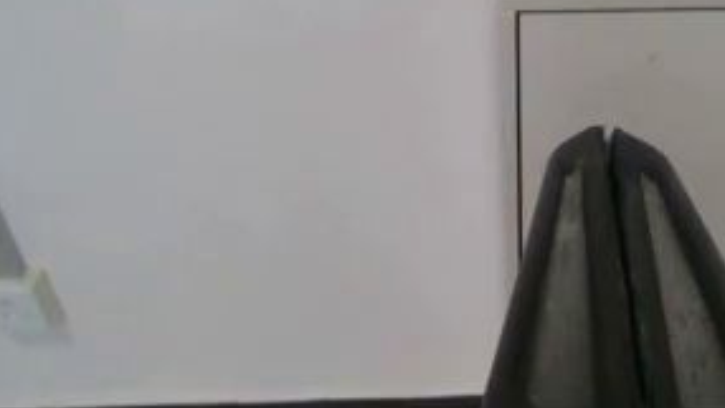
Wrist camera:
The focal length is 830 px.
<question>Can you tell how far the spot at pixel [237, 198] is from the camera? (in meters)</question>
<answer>1.059</answer>
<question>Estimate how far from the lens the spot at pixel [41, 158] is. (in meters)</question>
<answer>1.056</answer>
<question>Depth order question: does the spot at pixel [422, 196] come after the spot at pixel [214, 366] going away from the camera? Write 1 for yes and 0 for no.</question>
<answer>0</answer>
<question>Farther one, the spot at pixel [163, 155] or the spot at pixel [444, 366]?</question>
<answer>spot at pixel [444, 366]</answer>
